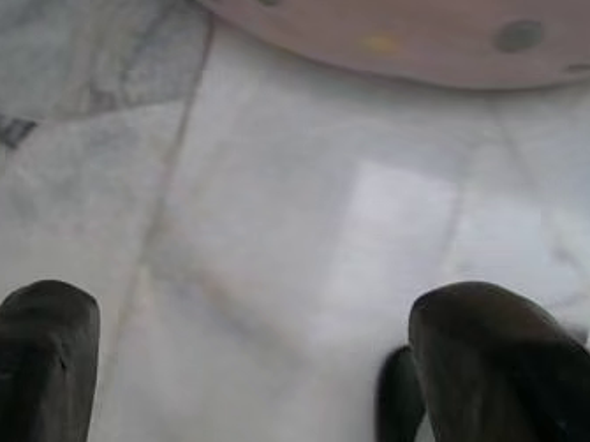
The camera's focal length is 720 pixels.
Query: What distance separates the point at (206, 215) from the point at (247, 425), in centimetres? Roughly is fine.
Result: That's roughly 19 cm.
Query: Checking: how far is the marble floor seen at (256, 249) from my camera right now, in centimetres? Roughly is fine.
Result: About 64 cm.
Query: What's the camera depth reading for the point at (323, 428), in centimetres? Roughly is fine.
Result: The depth is 61 cm.
